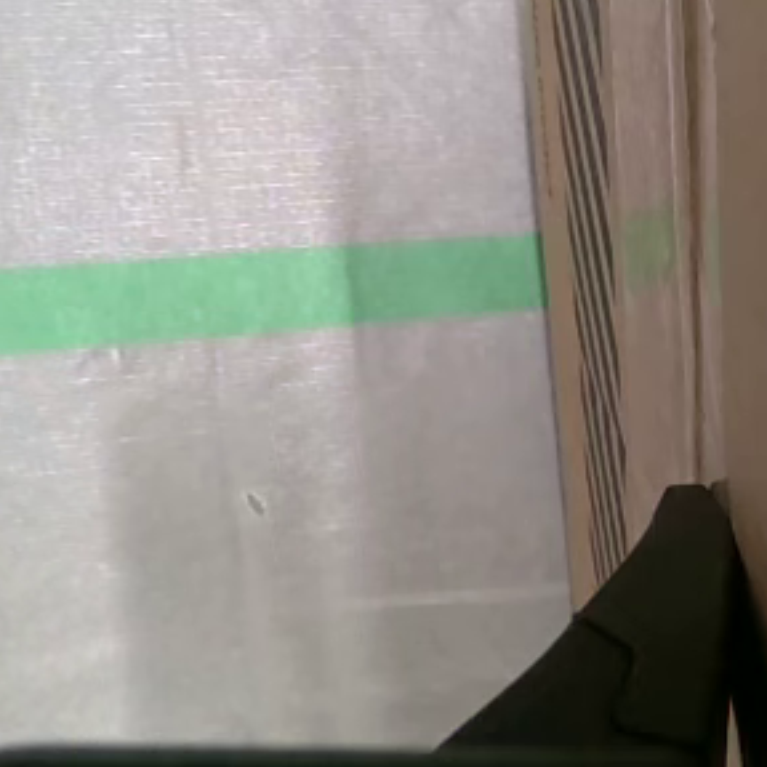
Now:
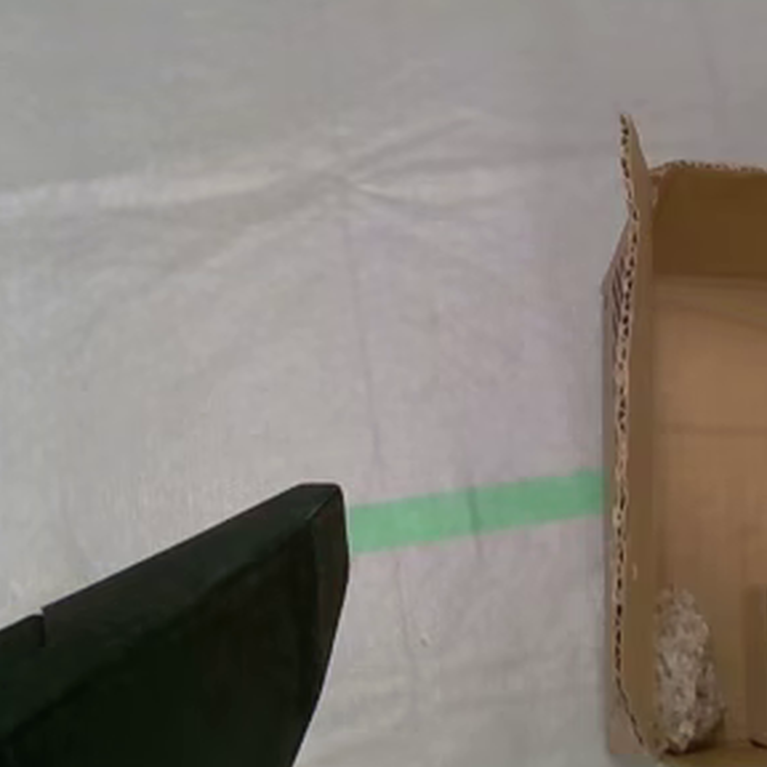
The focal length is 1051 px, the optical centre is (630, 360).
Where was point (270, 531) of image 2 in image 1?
on the gripper
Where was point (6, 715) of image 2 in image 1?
on the gripper
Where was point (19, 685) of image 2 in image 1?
on the gripper
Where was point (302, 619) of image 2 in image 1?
on the gripper
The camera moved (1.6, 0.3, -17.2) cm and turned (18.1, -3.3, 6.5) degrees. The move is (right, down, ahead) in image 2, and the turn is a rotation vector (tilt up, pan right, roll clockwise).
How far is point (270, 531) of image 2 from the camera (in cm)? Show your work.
In image 1: it moves with the camera, so can't triangulate
Estimated depth ≈ 9.1 cm
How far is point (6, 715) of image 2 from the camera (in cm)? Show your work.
In image 1: it moves with the camera, so can't triangulate
Estimated depth ≈ 6.0 cm
